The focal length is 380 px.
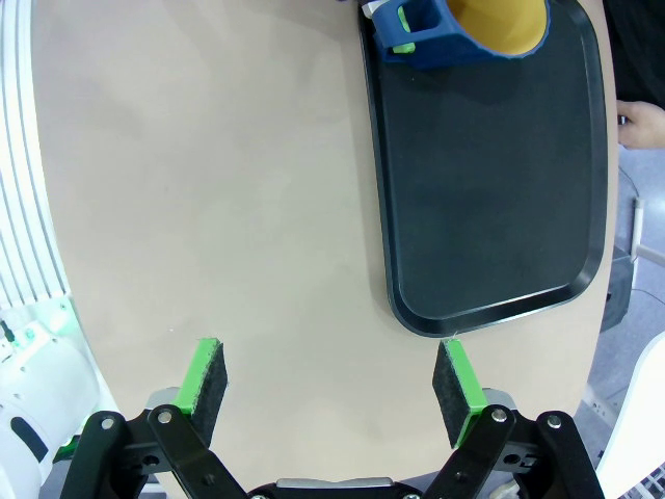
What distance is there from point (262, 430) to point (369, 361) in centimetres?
14.0

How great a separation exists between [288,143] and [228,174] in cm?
5.4

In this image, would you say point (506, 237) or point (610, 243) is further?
point (610, 243)

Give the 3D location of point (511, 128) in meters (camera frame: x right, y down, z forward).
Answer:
(0.165, -0.121, 0.308)

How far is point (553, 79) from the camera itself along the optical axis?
299mm

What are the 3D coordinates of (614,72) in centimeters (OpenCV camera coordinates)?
(35.7, -23.7, 33.8)

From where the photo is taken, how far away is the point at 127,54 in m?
0.245

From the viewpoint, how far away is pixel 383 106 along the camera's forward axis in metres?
0.287

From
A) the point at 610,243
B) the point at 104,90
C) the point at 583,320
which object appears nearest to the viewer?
the point at 104,90

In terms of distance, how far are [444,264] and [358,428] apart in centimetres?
20.5

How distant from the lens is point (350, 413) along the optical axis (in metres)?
0.380

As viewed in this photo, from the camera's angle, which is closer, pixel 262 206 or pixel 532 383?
pixel 262 206

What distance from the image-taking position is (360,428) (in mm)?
390

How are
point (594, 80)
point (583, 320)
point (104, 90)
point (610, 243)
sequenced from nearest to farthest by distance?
point (104, 90) < point (594, 80) < point (610, 243) < point (583, 320)

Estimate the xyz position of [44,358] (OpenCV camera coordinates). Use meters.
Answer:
(-0.385, 0.132, 0.382)

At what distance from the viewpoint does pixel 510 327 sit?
0.380 meters

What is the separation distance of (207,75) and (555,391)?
547 millimetres

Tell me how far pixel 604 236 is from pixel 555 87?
17.8 centimetres

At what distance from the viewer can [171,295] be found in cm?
31.3

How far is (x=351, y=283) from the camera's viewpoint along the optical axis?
1.096 ft

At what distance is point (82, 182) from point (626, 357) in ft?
8.286

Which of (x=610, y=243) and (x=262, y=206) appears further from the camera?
(x=610, y=243)

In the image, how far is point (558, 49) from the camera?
0.289 m
